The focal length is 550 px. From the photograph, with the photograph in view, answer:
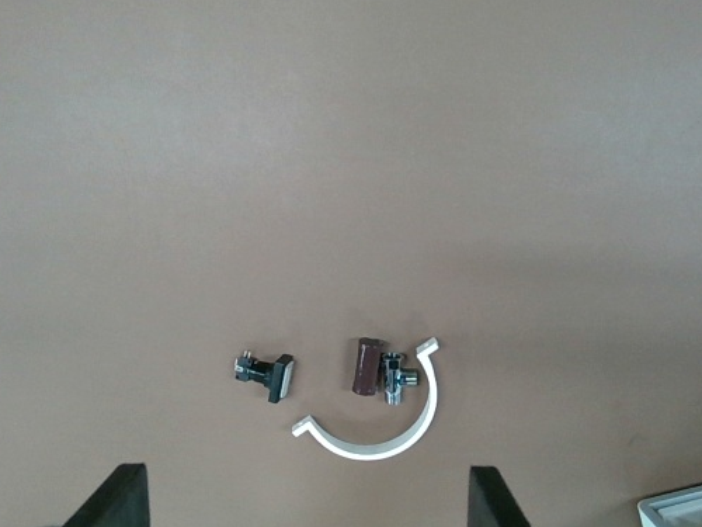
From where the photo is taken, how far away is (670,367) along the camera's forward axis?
2.051 ft

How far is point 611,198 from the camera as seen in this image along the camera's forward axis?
599 millimetres

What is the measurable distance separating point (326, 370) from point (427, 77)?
0.342 meters

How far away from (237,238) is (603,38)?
0.440 metres

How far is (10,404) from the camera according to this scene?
2.133ft

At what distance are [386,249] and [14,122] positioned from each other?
0.435 m

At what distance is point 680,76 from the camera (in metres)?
0.579

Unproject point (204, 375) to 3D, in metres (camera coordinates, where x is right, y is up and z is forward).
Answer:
(-0.175, -0.134, 0.639)

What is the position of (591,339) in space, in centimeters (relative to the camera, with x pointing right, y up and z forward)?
(27.6, -8.7, 62.2)

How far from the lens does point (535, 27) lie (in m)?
0.575

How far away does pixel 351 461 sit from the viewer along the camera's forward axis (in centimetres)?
65.1

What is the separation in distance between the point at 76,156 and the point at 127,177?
0.061 m

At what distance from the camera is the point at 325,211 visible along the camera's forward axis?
607 millimetres

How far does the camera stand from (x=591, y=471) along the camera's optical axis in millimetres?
646

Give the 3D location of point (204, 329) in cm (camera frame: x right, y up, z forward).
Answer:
(-17.2, -7.7, 63.0)

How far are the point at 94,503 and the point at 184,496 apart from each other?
60.9 cm

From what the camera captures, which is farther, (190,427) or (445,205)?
(190,427)

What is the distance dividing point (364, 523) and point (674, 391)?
1.322 ft

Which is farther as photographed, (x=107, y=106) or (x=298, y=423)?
(x=298, y=423)

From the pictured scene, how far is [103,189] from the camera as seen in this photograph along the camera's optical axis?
1.998 feet
